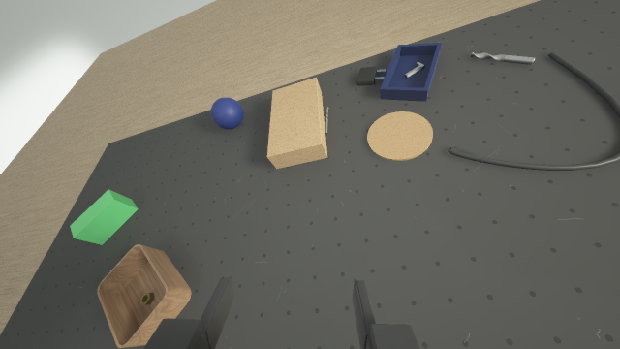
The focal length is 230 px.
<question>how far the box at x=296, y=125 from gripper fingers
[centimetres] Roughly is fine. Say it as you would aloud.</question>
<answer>thirty-one centimetres</answer>
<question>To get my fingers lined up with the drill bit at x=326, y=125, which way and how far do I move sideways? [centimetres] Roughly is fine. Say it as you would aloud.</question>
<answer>three centimetres to the right</answer>
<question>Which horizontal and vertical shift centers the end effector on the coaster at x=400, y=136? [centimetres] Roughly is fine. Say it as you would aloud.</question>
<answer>fifteen centimetres to the right, two centimetres up</answer>
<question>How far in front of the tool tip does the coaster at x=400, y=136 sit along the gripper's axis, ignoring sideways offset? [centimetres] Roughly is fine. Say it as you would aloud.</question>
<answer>twenty-seven centimetres</answer>
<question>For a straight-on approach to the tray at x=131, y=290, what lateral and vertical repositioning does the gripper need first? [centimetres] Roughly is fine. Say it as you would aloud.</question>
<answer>twenty-nine centimetres to the left, twenty-two centimetres down</answer>
